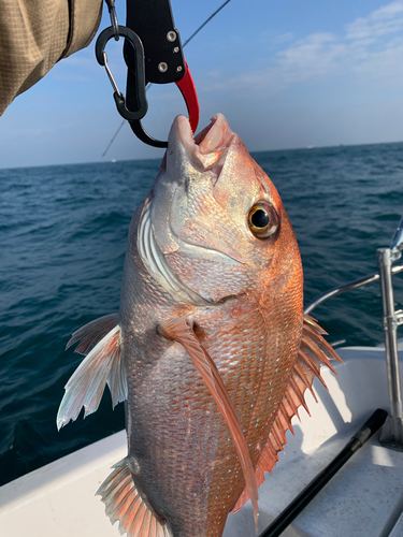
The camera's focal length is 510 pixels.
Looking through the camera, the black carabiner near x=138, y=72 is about 35.9 cm away.
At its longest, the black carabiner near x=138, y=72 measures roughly 8.5 cm.
